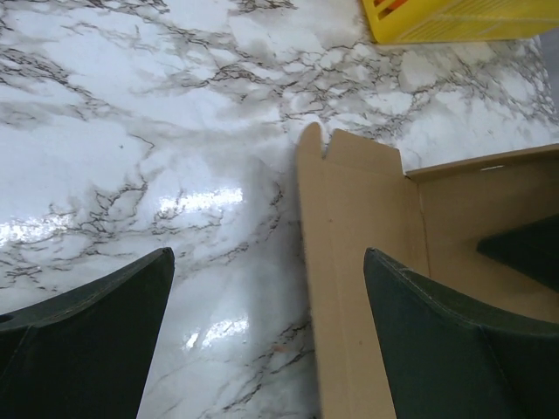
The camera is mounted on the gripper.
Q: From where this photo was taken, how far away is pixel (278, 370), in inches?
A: ~10.0 inches
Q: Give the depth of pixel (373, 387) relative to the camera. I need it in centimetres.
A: ~25.5 centimetres
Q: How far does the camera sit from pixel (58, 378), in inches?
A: ~2.9 inches
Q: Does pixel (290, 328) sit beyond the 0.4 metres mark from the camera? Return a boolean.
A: false
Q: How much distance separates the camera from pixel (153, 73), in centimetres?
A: ~23.4 centimetres
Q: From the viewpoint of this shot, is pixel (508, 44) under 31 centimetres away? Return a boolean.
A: false
